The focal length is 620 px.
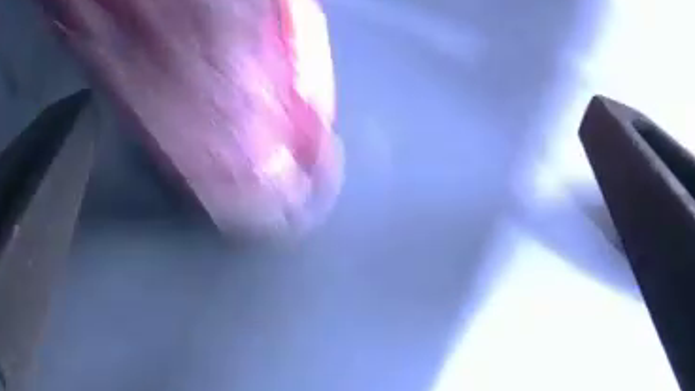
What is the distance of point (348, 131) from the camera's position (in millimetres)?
239

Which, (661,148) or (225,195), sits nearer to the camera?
(661,148)

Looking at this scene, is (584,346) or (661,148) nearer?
(661,148)

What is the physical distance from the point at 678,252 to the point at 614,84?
174 mm

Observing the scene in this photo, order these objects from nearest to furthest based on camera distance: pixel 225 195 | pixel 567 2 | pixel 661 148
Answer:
pixel 661 148, pixel 225 195, pixel 567 2

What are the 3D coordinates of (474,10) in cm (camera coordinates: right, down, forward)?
(5.3, -7.7, 25.8)

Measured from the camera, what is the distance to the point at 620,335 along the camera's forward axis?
0.761 feet

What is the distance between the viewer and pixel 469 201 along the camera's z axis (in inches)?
9.34

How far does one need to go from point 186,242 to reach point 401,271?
0.261 ft

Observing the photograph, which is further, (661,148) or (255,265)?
(255,265)

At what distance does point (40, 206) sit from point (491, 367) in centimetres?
17.4

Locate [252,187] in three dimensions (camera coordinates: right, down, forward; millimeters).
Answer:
(-30, -3, 191)

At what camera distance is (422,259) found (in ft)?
0.756

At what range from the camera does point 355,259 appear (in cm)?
22.8

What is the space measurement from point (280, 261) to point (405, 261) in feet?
0.148

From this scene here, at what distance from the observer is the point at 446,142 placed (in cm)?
24.2

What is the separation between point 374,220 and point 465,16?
0.312 feet

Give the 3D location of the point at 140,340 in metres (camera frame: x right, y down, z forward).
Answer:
(-0.073, 0.051, 0.218)

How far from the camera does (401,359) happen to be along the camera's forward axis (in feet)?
0.726

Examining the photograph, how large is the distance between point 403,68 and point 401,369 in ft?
0.373

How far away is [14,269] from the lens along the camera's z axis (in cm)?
8.2

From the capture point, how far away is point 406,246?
0.231 meters

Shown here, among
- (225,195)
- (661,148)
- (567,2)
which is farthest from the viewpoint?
(567,2)
